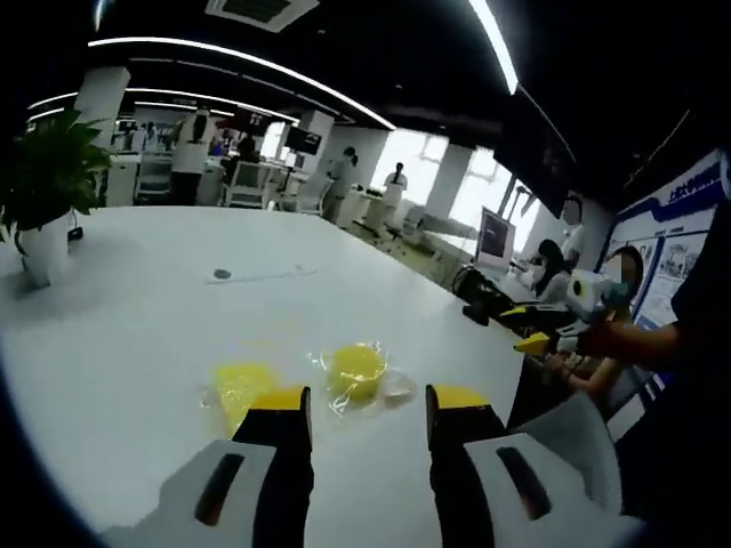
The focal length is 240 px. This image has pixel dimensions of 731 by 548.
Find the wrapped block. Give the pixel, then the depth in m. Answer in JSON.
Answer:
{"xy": [354, 367], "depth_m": 0.310}

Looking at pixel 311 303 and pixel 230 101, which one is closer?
pixel 311 303

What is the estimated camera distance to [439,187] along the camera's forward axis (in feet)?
15.944

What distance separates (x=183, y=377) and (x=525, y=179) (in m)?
1.109

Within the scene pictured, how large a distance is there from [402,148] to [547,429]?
5.941 meters

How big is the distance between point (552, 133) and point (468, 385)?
1.027 m

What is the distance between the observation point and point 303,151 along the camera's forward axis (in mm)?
3299

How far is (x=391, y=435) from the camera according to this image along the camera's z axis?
26.2cm

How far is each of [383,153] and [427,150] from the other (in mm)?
1152

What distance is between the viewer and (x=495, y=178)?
13.731ft

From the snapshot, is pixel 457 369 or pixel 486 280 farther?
pixel 486 280

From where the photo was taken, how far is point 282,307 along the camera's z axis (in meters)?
0.439

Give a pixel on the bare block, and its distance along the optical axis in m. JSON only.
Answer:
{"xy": [240, 383], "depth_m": 0.216}

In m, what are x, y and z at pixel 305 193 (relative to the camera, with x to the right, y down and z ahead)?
(-0.817, -1.020, 2.878)

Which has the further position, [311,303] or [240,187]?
[240,187]

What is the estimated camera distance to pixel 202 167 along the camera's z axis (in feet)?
6.210

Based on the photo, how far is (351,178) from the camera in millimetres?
3581

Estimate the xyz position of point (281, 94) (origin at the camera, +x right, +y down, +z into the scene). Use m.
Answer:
(-2.189, -4.450, 4.468)

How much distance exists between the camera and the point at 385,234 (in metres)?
4.896
